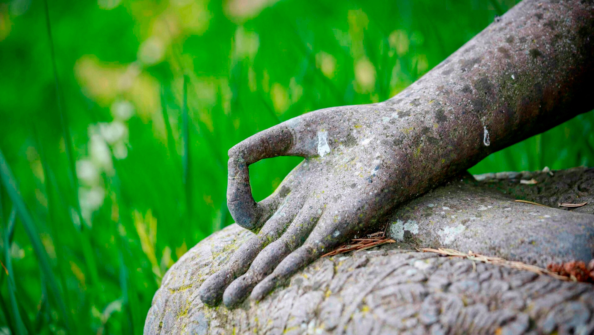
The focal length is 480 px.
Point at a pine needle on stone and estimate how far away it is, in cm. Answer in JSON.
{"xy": [495, 262], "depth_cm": 27.6}
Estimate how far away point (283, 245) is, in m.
0.312
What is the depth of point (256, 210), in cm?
34.1
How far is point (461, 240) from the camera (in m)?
0.302
